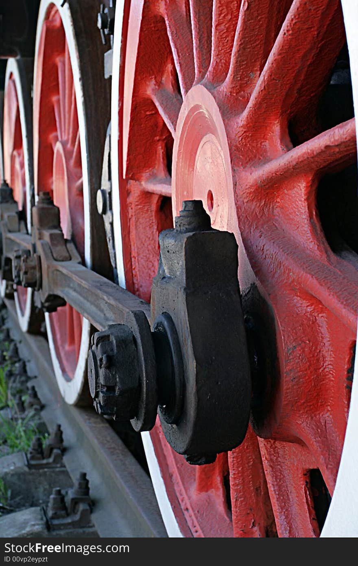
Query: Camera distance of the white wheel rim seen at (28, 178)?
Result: About 4.24 meters.
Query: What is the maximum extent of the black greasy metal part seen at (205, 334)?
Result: It's 0.45 meters long.
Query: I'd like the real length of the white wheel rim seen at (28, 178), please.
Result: Roughly 1.16 meters at its longest.
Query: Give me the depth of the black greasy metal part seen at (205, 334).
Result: I'd say 1.76 meters.
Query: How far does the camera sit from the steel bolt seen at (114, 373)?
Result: 1.83 meters, roughly.
